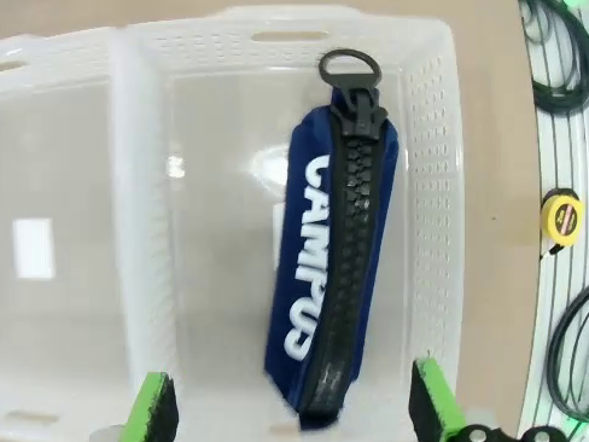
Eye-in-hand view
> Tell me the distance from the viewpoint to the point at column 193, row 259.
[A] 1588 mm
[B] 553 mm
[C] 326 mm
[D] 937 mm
[C] 326 mm
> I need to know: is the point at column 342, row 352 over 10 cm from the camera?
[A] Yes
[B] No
[A] Yes
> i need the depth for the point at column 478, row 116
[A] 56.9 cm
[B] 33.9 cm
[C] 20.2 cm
[B] 33.9 cm
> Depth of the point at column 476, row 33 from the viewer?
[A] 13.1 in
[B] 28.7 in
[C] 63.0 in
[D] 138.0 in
[A] 13.1 in
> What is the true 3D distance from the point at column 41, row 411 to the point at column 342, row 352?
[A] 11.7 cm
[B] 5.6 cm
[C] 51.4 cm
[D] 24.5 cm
[D] 24.5 cm
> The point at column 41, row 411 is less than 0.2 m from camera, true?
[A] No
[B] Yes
[A] No
